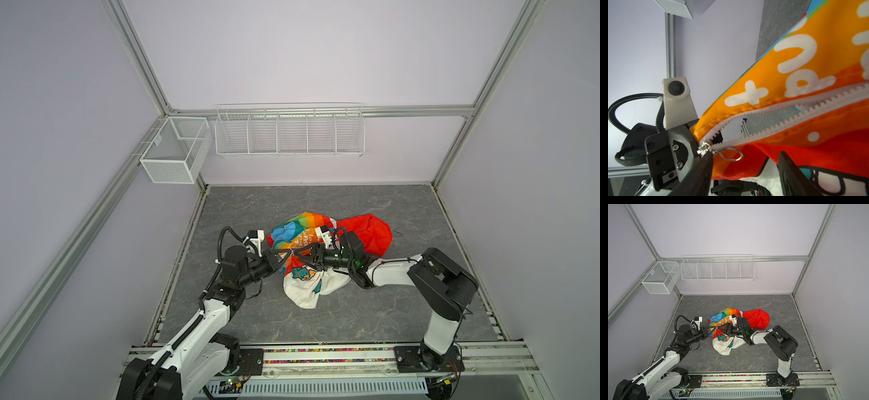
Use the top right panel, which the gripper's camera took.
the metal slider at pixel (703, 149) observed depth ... 10.6cm
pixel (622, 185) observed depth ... 72.1cm
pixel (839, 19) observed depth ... 6.2cm
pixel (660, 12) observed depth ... 47.0cm
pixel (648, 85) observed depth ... 54.2cm
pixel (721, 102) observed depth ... 9.5cm
